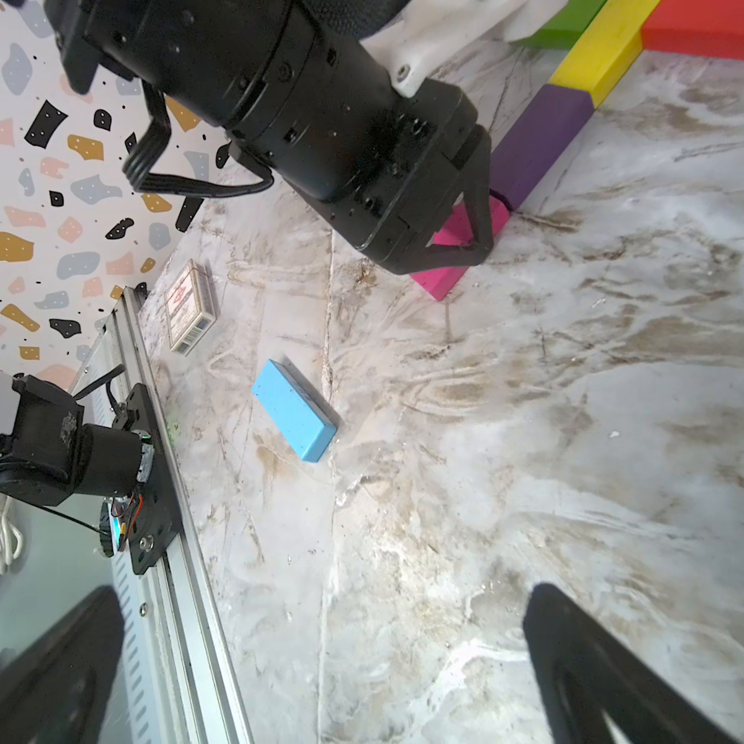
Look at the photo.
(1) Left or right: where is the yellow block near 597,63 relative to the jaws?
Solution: Looks like right.
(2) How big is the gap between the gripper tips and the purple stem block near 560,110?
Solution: It's 256 millimetres.
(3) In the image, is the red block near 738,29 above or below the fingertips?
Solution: In the image, the red block near 738,29 is above the fingertips.
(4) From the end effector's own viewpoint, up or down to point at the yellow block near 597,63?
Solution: Up in the wrist-cam view.
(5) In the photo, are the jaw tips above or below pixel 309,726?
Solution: In the photo, the jaw tips are above pixel 309,726.
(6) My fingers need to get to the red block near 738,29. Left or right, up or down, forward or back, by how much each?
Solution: 176 millimetres right, 130 millimetres up and 160 millimetres forward in the gripper frame.
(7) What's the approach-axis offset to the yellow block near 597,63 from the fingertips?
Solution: 200 millimetres ahead.
